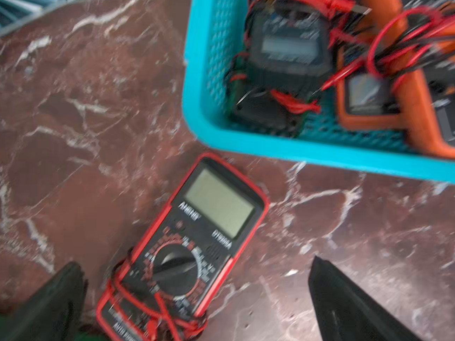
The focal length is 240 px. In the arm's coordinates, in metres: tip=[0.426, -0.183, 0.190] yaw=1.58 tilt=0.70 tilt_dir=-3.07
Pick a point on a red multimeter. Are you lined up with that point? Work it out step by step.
Red multimeter: at (189, 248)
Going straight down, the gripper lands at: (205, 227)
Error right in the picture ≈ -0.015 m
Error up in the picture ≈ -0.018 m
Picture right, in the arm's axes = (cos(yaw), sin(yaw)) = (cos(1.58), sin(1.58)) = (-0.009, 1.000)
Picture up, in the arm's axes = (-sin(yaw), cos(yaw)) = (-1.000, -0.009)
Move = error right × picture right + error up × picture up = -0.015 × (-0.009, 1.000) + (-0.018) × (-1.000, -0.009) = (0.018, -0.015) m
New position = tip + move = (0.426, -0.183) + (0.018, -0.015) = (0.444, -0.198) m
Distance to move = √(0.018² + (-0.015)²) = 0.023 m
Lined up (within 0.02 m)? 0.023 ≥ 0.02, so no
